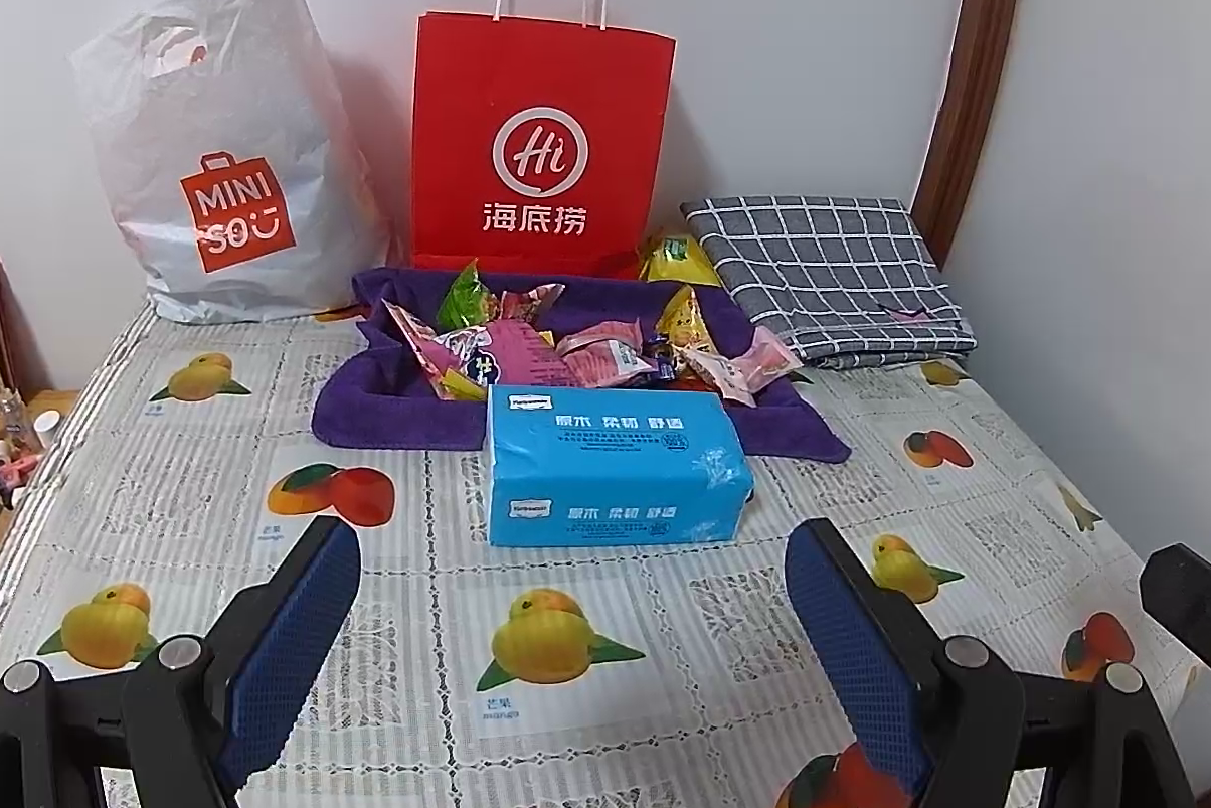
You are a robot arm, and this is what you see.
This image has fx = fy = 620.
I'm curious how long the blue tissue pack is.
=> 15.0 cm.
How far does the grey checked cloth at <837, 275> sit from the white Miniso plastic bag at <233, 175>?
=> It's about 62.5 cm.
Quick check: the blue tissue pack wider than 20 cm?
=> no
